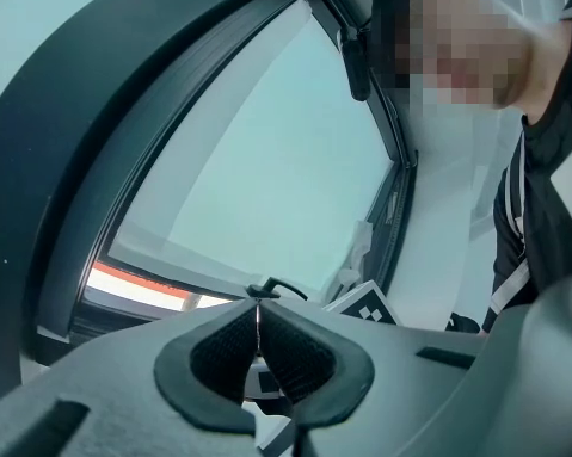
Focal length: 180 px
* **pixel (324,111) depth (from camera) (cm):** 44.1
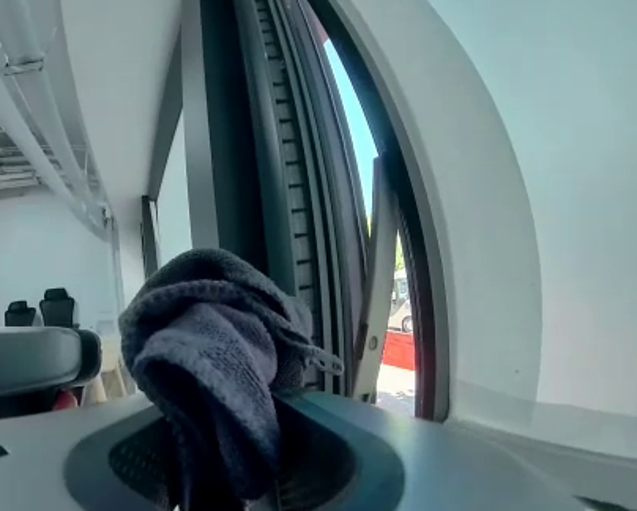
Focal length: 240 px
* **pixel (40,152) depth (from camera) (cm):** 74.0
